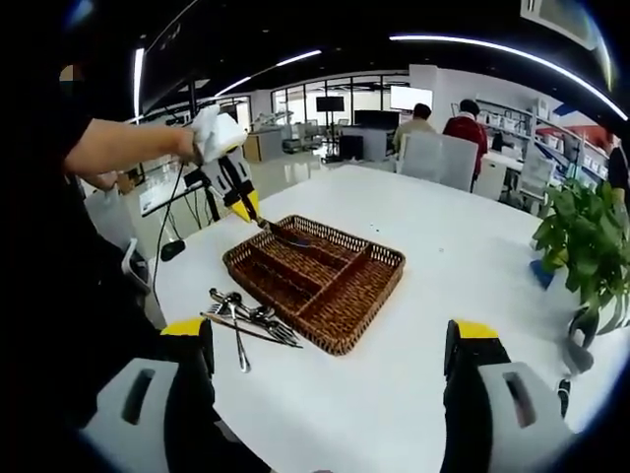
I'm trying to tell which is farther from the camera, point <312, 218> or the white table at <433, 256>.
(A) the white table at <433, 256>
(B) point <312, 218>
B

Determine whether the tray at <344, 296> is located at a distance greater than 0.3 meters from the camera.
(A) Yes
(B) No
A

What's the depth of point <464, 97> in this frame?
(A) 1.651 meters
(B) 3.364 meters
B

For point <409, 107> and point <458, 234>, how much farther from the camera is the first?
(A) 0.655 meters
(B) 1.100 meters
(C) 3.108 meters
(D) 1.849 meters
D

